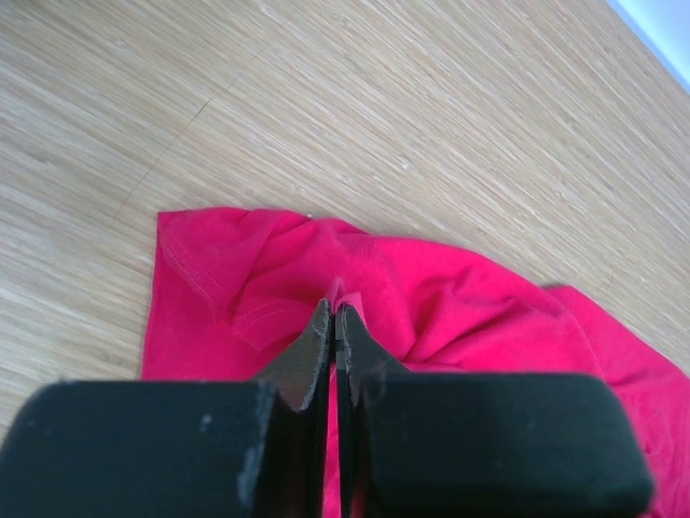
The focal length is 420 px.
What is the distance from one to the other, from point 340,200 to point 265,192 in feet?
0.192

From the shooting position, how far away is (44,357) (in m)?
0.245

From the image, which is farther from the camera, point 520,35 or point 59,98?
point 520,35

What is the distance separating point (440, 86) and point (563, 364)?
27.6cm

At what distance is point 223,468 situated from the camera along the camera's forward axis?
1.18 inches

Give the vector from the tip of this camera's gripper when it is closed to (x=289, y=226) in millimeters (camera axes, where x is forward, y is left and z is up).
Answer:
(140, 35, 42)

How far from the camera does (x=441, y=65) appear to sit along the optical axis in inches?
14.78

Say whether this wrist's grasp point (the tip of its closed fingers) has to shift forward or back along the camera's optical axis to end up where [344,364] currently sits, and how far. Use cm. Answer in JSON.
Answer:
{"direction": "back", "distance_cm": 5.8}

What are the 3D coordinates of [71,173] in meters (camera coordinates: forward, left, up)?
(0.255, 0.167, 0.054)

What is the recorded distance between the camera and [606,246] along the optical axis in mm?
457

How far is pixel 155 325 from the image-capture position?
10.52 inches

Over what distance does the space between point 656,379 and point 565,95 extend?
33.0cm

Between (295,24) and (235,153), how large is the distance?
0.114 metres

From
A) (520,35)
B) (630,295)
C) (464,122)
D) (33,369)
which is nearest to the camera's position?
(33,369)

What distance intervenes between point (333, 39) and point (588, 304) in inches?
13.74

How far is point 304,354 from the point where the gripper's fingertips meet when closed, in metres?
0.053

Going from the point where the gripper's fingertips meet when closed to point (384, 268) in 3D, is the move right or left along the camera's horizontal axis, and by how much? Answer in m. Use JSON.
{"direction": "right", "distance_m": 0.030}

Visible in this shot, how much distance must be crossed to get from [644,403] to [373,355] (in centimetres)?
50.2

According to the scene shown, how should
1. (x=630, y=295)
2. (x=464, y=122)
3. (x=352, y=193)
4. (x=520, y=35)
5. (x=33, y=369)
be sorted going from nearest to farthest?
(x=33, y=369) < (x=352, y=193) < (x=464, y=122) < (x=520, y=35) < (x=630, y=295)

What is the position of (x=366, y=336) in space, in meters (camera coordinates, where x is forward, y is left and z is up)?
(0.111, -0.005, -0.020)

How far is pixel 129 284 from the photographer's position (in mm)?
265

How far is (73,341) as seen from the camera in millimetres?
251

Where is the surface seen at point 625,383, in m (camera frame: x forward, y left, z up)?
(0.447, -0.299, -0.130)

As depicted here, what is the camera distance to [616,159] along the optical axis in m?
0.471

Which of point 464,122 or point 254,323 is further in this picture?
point 464,122

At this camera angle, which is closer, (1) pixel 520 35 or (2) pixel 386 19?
(2) pixel 386 19

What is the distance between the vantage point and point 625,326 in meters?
0.465
